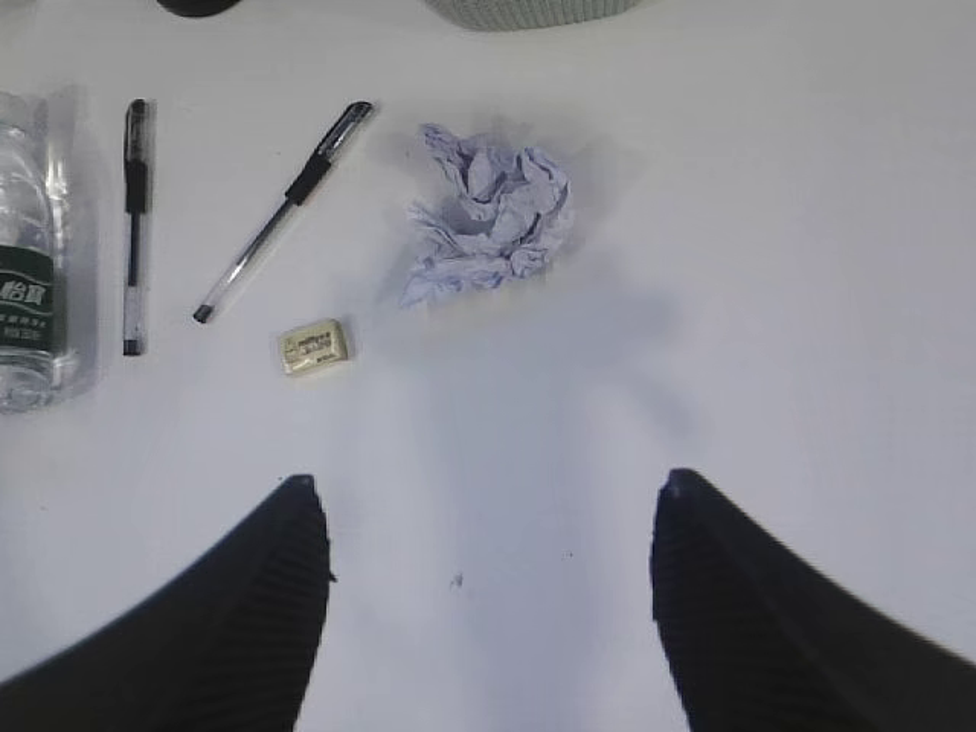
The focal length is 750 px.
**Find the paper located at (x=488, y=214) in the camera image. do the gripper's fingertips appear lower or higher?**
lower

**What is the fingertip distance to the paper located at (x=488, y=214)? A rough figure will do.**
26 centimeters

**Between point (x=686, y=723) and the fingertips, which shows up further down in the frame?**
point (x=686, y=723)

